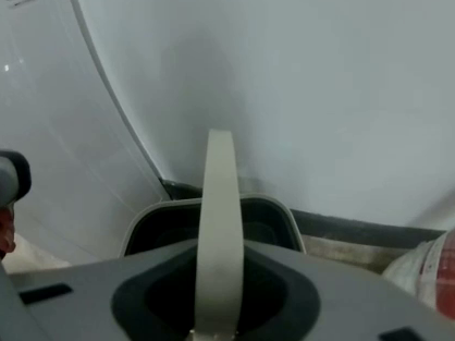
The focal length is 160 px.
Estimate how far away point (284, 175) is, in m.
0.265
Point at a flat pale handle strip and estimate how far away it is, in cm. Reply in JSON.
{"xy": [219, 230], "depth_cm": 9.4}
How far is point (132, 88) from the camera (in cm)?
25.2
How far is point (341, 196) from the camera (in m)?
0.244
